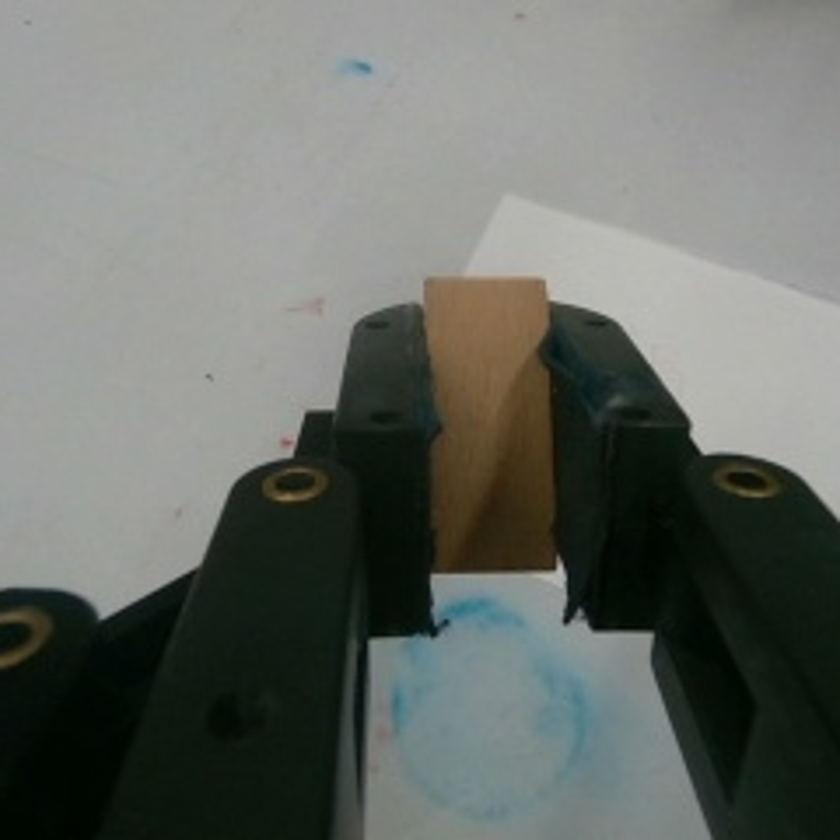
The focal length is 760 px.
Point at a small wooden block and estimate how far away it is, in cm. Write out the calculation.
Pixel: (484, 313)
Edge pixels: (485, 280), (495, 570)
Span in the image = √((495 - 485)² + (570 - 280)²) = 290 px
Real span ≈ 4.0 cm
Depth = focal length × real span / span in the image = 760 × 4.0 / 290 = 10.5 cm
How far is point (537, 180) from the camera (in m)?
0.238
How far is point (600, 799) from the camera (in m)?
0.172
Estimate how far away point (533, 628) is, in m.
0.187
